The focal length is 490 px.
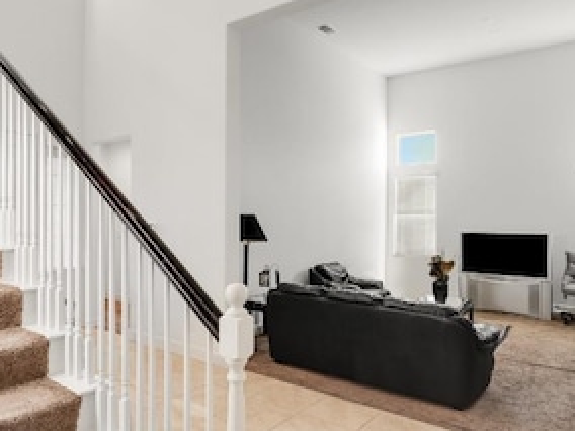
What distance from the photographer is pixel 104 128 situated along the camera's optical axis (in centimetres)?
576

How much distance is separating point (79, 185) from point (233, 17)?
283 cm

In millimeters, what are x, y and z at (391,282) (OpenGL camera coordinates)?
(1794, -1197, -9067)

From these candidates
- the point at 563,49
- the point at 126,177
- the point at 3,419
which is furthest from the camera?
the point at 563,49

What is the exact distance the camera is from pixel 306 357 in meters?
4.54

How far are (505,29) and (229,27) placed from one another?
438 cm

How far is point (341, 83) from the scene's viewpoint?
7994 millimetres

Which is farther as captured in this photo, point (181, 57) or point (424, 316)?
point (181, 57)

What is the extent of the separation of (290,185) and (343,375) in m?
3.26

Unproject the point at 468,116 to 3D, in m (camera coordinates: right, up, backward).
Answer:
(2.91, 1.64, -8.47)

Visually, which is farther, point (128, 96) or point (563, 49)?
point (563, 49)

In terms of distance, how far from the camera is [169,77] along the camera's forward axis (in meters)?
5.05

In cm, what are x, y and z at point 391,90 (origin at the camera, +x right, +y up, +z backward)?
(182, 229, -922)

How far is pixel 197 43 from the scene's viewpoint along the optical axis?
481 cm

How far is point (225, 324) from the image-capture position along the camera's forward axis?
5.03 feet

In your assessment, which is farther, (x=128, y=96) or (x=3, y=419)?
(x=128, y=96)

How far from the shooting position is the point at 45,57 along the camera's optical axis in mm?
5690

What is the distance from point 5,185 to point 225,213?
219 cm

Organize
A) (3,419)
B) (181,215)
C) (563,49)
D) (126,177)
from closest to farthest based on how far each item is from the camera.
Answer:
(3,419)
(181,215)
(126,177)
(563,49)

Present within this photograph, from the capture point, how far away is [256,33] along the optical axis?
6.36m

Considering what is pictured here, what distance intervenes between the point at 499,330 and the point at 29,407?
374 cm

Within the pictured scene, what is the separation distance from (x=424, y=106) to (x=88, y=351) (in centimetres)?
788

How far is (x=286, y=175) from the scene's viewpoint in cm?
697
